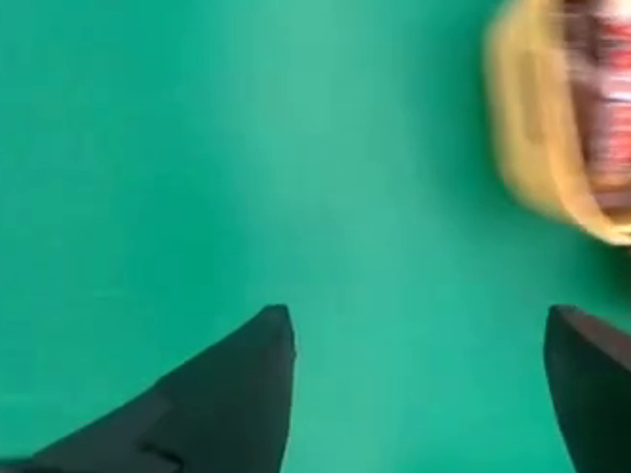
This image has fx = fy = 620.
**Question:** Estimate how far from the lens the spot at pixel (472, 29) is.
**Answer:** 9.4 in

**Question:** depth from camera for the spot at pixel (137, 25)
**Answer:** 8.6 in

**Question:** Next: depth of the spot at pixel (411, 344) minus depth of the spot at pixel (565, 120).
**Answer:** 1.8 in

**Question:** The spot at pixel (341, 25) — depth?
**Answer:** 9.1 in

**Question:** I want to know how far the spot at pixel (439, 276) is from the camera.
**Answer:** 9.6 in

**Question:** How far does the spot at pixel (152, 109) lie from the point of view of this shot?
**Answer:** 8.7 in

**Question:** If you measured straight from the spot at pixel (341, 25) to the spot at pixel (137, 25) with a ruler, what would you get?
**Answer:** 2.8 in

